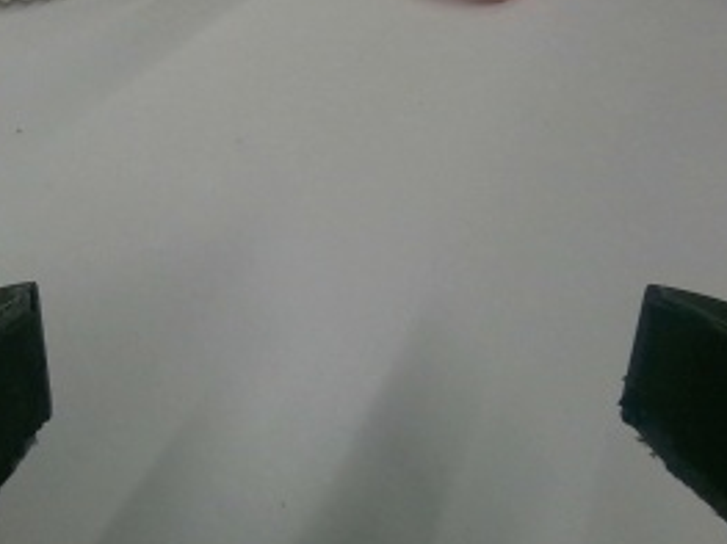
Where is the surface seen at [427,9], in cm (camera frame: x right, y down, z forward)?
(2.7, -11.6, 27.0)

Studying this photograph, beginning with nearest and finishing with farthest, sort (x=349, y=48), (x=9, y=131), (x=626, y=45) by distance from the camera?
(x=9, y=131) → (x=349, y=48) → (x=626, y=45)

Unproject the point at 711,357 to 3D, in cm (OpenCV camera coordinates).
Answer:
(4.3, 1.1, 8.0)

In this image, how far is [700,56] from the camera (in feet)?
0.990

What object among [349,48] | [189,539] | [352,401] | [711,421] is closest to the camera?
[711,421]

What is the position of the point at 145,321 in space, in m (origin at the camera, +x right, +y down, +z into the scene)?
(-0.055, 0.012, 0.145)

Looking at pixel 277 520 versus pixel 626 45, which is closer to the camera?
pixel 277 520

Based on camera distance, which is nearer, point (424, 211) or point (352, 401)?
point (352, 401)

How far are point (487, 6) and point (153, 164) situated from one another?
0.606ft

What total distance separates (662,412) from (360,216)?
112 mm

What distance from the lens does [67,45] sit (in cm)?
19.7

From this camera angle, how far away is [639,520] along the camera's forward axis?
0.151 meters

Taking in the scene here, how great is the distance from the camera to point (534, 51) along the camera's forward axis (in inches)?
10.60

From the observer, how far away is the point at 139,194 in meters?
0.167

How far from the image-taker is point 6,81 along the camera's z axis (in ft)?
0.591

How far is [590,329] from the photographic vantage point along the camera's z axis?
0.182 m

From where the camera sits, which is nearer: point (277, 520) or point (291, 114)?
point (277, 520)

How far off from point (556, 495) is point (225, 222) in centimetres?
11.0

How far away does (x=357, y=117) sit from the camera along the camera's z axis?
0.213 meters

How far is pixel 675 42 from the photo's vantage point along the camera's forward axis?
305mm

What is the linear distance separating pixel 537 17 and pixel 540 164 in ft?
0.342

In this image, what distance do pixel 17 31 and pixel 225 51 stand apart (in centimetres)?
7.3

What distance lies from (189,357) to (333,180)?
0.252ft
